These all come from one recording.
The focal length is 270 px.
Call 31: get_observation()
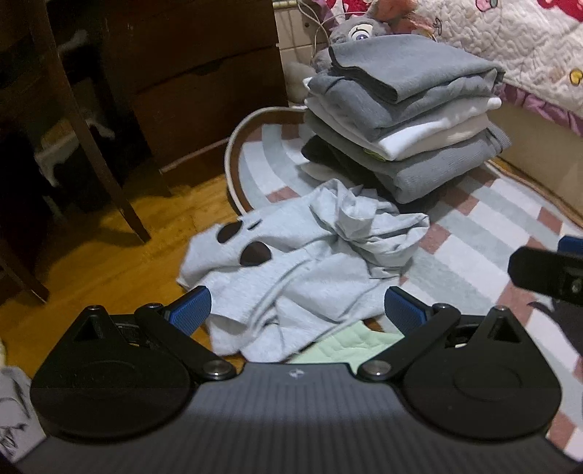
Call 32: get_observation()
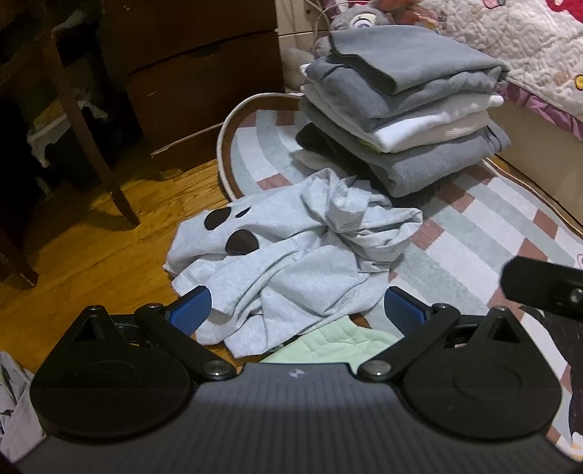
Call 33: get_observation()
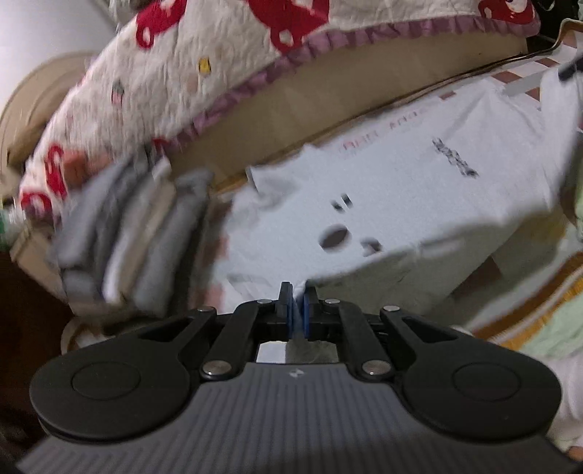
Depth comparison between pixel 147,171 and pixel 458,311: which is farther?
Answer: pixel 147,171
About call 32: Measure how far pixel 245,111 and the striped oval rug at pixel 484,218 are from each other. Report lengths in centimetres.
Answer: 53.8 cm
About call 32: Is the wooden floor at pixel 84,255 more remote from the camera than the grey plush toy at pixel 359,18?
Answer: no
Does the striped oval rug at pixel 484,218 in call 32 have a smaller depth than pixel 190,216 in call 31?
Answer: yes
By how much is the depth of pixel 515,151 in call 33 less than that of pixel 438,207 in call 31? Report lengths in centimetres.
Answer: 15.5 cm
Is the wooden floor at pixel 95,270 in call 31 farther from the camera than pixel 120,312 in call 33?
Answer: yes
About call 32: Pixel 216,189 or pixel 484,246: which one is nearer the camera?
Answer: pixel 484,246
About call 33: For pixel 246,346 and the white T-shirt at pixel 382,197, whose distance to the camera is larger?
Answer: the white T-shirt at pixel 382,197
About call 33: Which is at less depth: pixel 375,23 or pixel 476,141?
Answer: pixel 476,141
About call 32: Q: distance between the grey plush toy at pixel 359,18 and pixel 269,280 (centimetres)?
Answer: 71.2 cm
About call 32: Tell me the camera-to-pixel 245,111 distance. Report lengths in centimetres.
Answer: 54.3 cm
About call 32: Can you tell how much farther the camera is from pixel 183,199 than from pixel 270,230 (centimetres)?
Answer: 18.4 cm
